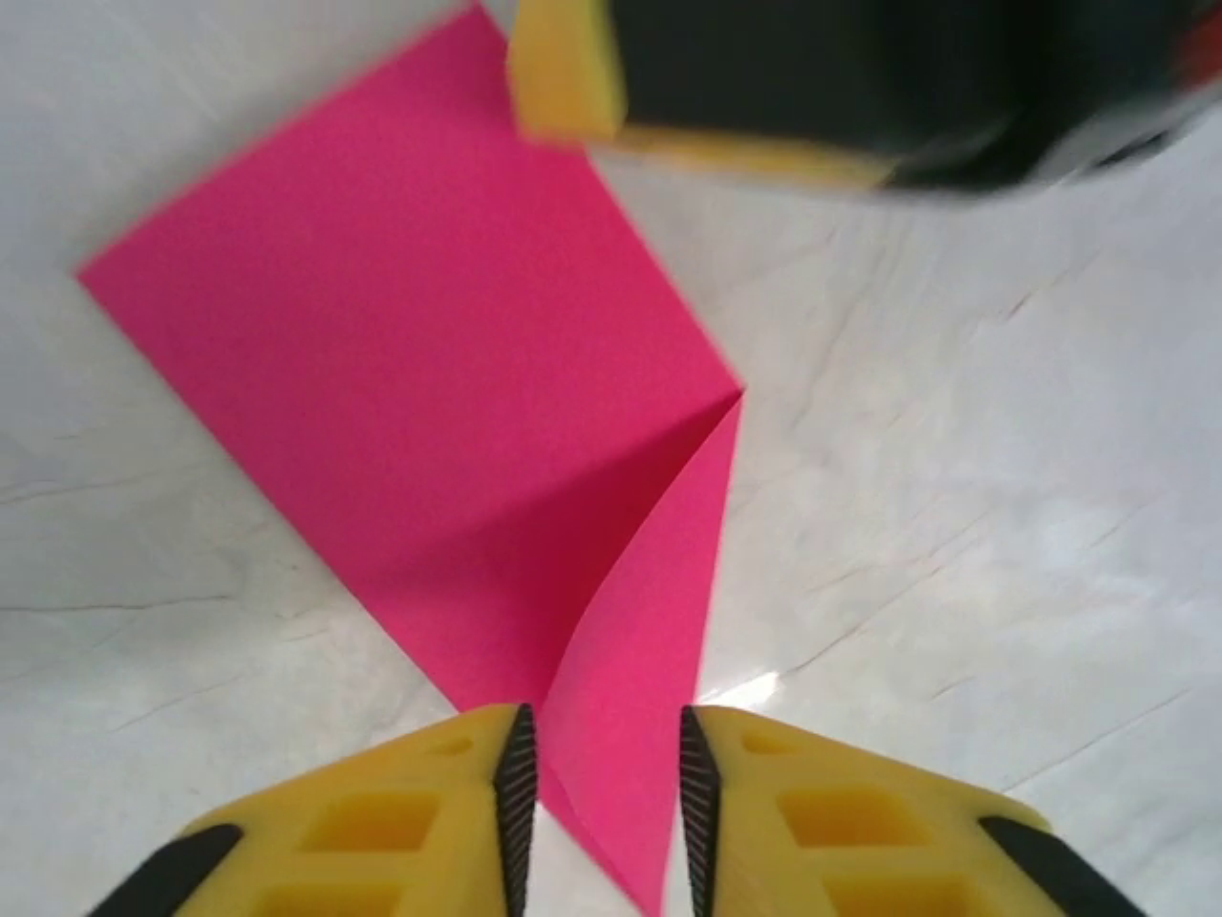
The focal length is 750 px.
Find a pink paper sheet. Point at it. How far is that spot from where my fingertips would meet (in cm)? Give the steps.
Where the fingertips would meet: at (606, 744), depth ≈ 9.3 cm
Pink paper sheet: at (409, 310), depth ≈ 16.4 cm
Forward = object depth - fingertip depth = 16.4 - 9.3 = 7.1 cm
Right of the fingertips ≈ -4.2 cm
Down from the fingertips ≈ -6.8 cm
Straight-line distance = √(forward² + right² + down²) = √(7.1² + (-4.2)² + (-6.8)²) = 10.7 cm
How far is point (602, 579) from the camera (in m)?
0.179
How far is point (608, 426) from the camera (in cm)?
18.1
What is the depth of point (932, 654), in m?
0.217
